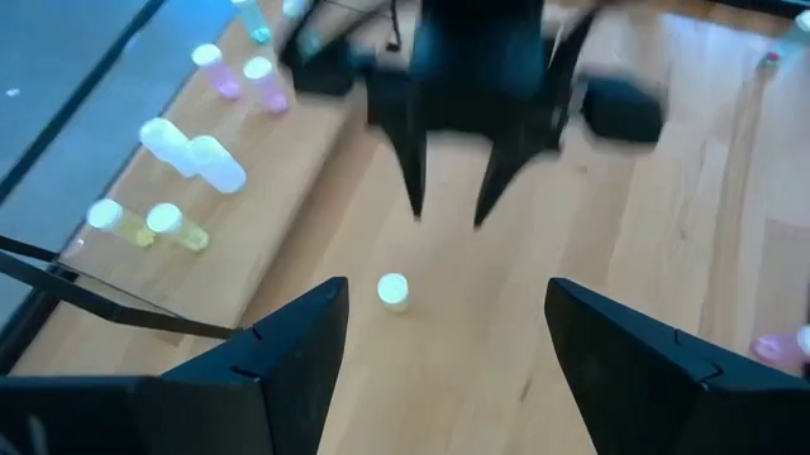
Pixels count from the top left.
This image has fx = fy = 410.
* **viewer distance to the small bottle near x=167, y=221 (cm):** 34.8
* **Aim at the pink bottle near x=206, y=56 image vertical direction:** up
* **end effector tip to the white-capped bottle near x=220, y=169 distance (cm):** 34.9
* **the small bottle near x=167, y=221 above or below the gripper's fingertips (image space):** above
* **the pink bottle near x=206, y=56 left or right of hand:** left
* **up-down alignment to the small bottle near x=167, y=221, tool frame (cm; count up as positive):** -5.6
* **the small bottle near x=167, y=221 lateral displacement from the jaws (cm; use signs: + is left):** +21.7
